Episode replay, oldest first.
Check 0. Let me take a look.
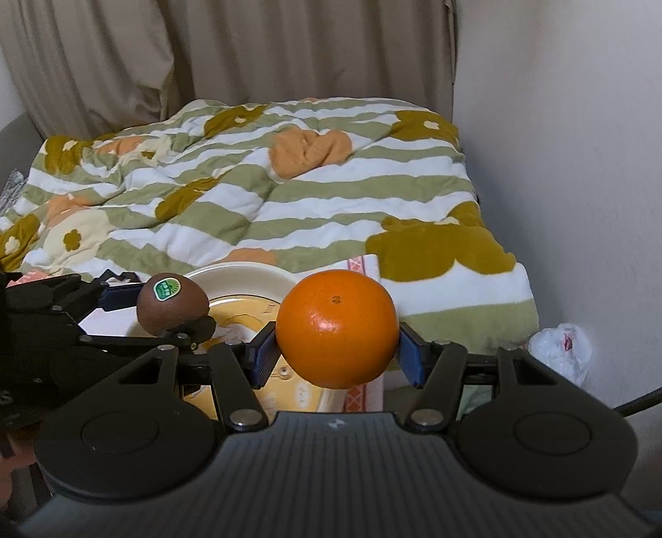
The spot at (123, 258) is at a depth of 59.1 centimetres.
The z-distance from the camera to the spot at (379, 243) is 48.3 centimetres.
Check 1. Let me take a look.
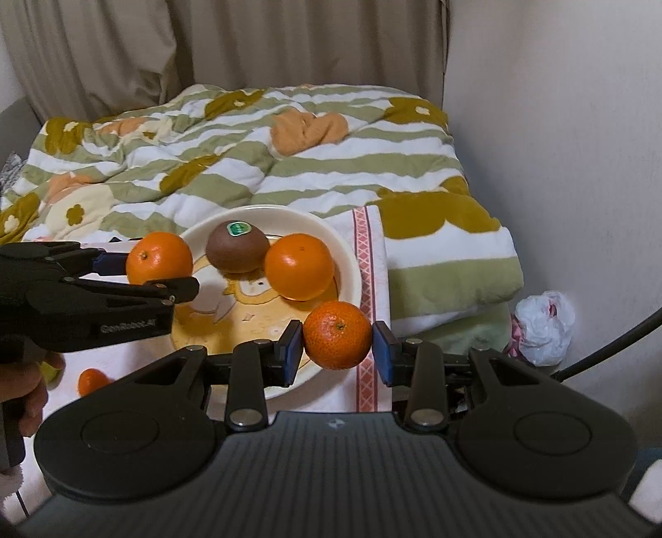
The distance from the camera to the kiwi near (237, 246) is 27.1 centimetres.
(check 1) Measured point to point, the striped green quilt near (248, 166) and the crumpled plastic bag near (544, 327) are 74.9 centimetres apart.
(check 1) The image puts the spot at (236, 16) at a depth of 95.7 centimetres.
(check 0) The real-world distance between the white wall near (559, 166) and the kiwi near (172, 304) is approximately 69.3 centimetres.
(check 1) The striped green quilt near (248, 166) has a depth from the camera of 69.8 centimetres.
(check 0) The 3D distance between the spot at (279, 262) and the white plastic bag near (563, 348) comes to 55.8 centimetres.
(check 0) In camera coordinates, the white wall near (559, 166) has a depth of 50.1 centimetres.
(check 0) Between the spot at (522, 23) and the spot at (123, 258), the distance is 108.6 centimetres.
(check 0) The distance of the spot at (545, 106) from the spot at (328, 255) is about 56.7 centimetres.
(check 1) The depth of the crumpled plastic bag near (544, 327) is 51.1 centimetres.
